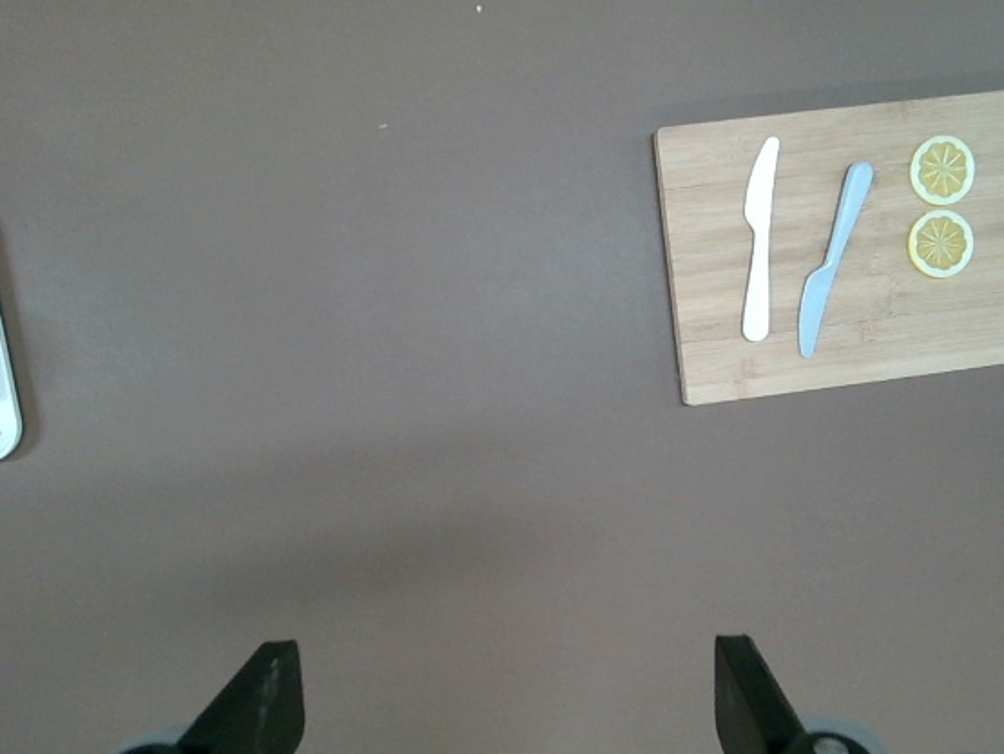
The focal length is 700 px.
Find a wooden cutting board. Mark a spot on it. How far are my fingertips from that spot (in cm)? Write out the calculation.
Where the fingertips would meet: pixel (509, 649), depth ≈ 16.4 cm
Wooden cutting board: pixel (896, 323), depth ≈ 61.6 cm
Forward = object depth - fingertip depth = 61.6 - 16.4 = 45.2 cm
Right of the fingertips ≈ 31.2 cm
Down from the fingertips ≈ -12.2 cm
Distance = √(forward² + right² + down²) = √(45.2² + 31.2² + (-12.2)²) = 56.3 cm
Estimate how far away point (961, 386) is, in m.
0.64
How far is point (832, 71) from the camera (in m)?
0.60
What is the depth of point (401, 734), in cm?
63.1
